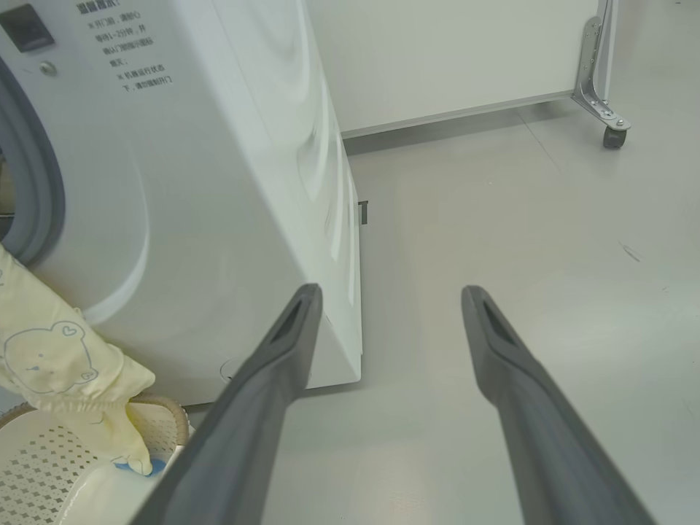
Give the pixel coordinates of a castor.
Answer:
(613, 136)

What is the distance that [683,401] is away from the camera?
1.313 ft

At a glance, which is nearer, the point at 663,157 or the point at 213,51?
the point at 213,51

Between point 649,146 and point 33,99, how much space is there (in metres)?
1.046

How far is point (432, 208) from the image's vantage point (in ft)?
2.526

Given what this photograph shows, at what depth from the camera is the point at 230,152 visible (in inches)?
9.54

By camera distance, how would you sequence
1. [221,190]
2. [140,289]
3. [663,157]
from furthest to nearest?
[663,157]
[140,289]
[221,190]

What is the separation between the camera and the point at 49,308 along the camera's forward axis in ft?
1.091

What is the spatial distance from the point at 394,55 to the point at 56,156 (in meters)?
0.740

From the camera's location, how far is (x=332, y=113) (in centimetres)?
61.9

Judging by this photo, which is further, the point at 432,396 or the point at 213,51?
the point at 432,396

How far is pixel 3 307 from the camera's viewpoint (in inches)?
12.14

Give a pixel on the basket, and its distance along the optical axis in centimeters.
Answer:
[20,467], 45.5 centimeters

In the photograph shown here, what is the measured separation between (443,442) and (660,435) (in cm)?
25.4

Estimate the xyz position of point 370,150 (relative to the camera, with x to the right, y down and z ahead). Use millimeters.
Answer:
(58, -315, 1008)

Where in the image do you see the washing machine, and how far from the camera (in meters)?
(203, 182), 0.257 meters

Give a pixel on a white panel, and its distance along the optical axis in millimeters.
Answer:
[464, 59], 814 millimeters

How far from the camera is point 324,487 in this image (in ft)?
1.436

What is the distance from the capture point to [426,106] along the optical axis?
886mm

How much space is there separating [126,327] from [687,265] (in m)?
0.790

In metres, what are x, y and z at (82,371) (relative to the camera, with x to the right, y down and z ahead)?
(-0.254, 0.103, 0.349)
